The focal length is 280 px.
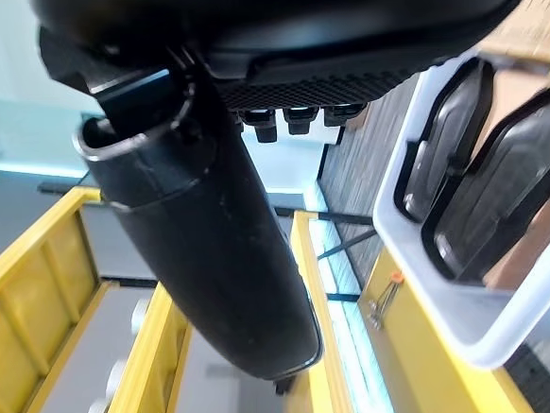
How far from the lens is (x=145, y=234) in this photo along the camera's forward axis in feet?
0.205

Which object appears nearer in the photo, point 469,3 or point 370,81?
point 469,3

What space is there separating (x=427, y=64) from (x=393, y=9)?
0.65 inches

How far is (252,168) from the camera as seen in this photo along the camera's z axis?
0.068 m

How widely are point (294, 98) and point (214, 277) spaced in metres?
0.050

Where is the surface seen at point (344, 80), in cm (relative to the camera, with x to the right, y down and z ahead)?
(1.6, -2.8, 6.5)

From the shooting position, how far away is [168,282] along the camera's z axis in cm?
7.1

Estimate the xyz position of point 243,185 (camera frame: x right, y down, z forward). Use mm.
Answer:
(-7, -5, 64)

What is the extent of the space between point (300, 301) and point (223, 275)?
0.027 m

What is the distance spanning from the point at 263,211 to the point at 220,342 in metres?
0.041

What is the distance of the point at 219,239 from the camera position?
64 millimetres

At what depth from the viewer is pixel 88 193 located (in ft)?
3.467

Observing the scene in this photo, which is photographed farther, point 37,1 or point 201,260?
point 201,260

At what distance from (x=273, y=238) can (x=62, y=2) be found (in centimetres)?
5.8

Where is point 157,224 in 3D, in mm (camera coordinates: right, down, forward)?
(-25, 4, 60)

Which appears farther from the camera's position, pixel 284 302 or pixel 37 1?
pixel 284 302

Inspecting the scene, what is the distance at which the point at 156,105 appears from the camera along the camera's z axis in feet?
0.173

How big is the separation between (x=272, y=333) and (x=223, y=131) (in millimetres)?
57

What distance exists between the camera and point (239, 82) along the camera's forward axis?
61 mm

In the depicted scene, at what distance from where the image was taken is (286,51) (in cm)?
5.2

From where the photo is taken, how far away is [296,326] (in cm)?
8.5
